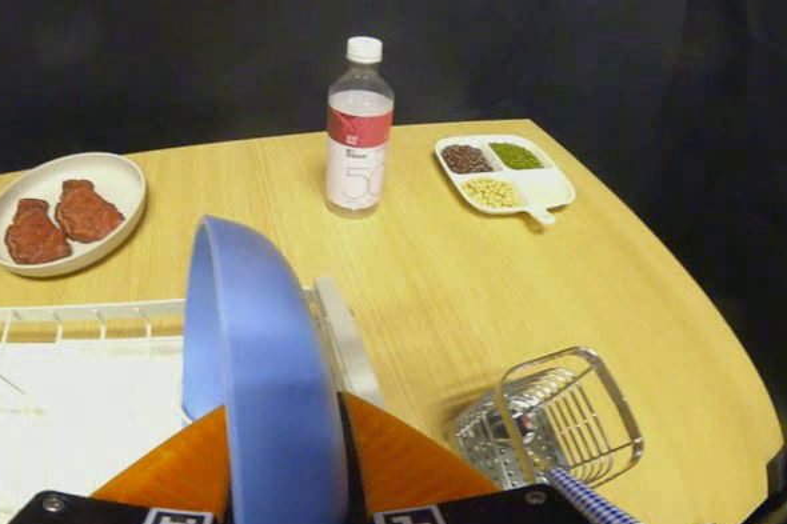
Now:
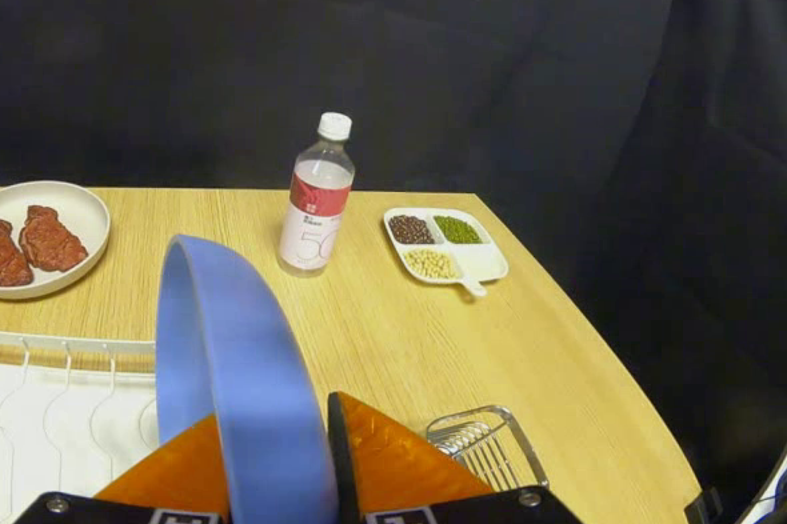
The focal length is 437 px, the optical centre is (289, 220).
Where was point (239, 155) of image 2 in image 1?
[274, 102]
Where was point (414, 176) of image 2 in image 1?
[462, 106]
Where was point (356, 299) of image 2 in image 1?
[416, 238]
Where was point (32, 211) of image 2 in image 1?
[67, 186]
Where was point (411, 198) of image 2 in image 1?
[462, 127]
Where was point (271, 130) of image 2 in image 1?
[306, 75]
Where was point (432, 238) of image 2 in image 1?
[490, 165]
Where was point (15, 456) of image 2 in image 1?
[51, 439]
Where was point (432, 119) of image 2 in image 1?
[473, 47]
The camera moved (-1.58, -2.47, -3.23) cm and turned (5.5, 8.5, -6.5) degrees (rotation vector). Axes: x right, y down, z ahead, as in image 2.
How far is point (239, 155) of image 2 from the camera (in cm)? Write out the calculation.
In image 1: (274, 102)
Lens distortion: too large to triangulate
Depth by eye ≈ 63.0 cm
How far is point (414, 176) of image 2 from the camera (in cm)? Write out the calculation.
In image 1: (462, 106)
Lens distortion: too large to triangulate
Depth by eye ≈ 70.6 cm
